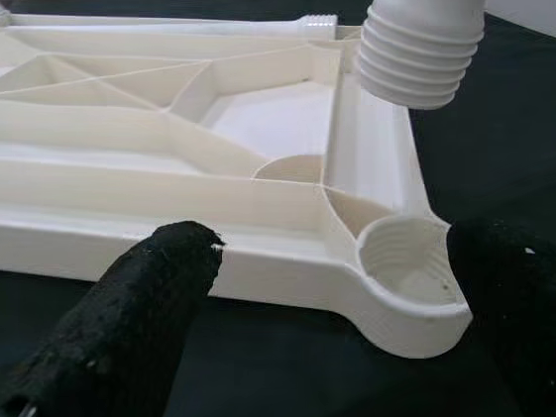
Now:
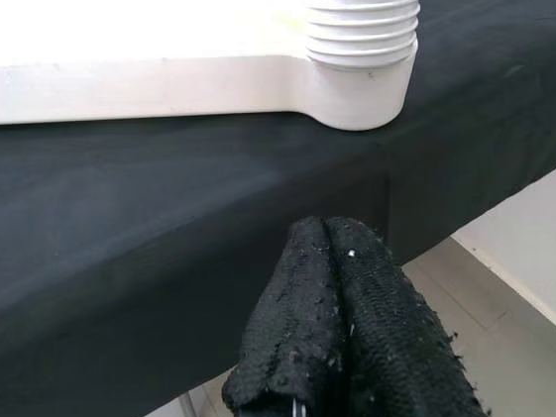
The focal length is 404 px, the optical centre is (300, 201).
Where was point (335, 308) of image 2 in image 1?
on the gripper
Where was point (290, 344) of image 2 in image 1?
on the gripper
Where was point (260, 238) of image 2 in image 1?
out of view
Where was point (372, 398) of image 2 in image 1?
on the gripper
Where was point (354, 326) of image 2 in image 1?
on the gripper
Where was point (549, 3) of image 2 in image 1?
out of view
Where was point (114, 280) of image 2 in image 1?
out of view
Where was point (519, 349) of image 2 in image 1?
out of view
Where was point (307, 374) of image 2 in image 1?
on the gripper
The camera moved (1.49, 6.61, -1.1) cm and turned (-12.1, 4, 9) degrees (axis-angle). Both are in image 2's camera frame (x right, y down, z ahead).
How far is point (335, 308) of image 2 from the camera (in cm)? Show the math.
Same point in image 1: it moves with the camera, so can't triangulate
Depth by eye ≈ 6.5 cm
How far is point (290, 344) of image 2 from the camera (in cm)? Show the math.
Same point in image 1: it moves with the camera, so can't triangulate
Depth by eye ≈ 5.8 cm
